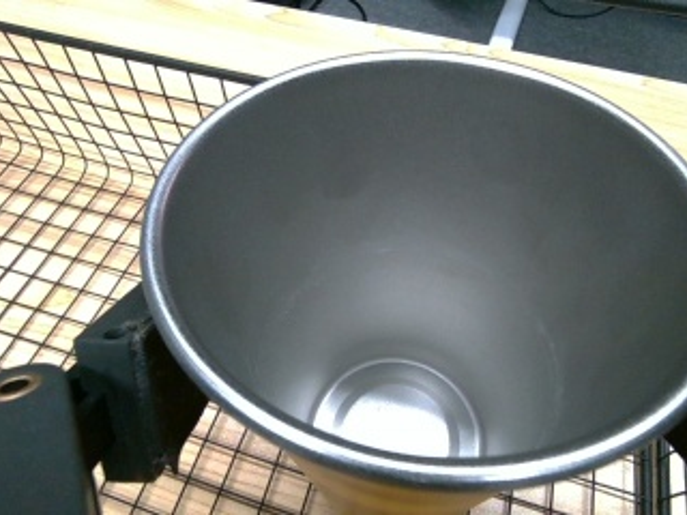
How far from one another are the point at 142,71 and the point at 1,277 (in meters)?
0.149

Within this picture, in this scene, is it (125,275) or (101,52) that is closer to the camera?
(101,52)

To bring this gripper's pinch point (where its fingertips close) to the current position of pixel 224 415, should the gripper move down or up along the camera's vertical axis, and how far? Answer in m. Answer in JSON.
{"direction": "down", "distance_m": 0.048}

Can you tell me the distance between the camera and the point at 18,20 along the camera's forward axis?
0.321m

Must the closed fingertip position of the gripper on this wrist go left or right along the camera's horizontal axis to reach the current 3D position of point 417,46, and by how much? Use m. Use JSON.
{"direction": "right", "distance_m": 0.031}

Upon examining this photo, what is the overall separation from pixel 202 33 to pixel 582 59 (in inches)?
53.92

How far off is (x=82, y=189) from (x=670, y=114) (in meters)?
0.317

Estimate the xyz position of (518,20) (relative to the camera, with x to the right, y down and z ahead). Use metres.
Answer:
(0.542, -0.734, 1.405)

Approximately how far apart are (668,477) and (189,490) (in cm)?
16.0

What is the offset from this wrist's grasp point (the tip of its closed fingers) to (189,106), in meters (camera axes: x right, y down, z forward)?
(-0.102, -0.094, 0.156)

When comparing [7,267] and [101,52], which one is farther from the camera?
[7,267]

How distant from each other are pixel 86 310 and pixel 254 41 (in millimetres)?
197

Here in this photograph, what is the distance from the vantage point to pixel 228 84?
0.907 ft

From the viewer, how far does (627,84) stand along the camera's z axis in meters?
0.268

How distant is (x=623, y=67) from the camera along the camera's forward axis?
129.7 cm

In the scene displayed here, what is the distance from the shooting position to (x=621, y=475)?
152 millimetres

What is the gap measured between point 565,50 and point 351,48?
52.84 inches

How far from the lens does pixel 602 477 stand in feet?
0.499

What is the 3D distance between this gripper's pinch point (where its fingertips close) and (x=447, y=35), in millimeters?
1545

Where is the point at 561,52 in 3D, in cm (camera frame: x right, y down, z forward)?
(65.0, -61.1, 134.5)

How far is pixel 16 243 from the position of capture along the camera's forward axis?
0.709 feet

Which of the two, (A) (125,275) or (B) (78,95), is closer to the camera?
(A) (125,275)

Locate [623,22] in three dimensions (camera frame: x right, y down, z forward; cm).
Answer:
(89.6, -75.2, 142.7)

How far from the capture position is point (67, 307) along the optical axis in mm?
196

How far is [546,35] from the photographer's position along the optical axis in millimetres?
1398

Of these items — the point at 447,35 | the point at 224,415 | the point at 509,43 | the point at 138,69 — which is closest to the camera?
the point at 224,415

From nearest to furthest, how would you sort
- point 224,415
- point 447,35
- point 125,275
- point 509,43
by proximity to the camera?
1. point 224,415
2. point 125,275
3. point 509,43
4. point 447,35
